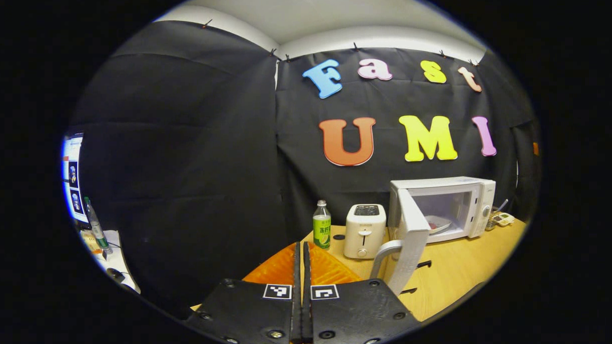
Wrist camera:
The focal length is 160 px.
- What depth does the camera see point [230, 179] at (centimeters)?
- roughly 69.6 centimetres
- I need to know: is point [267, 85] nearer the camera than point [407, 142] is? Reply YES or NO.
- NO
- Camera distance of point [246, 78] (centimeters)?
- roughly 73.8 centimetres
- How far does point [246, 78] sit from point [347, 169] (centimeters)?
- roughly 83.6 centimetres
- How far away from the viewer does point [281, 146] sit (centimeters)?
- roughly 94.6 centimetres
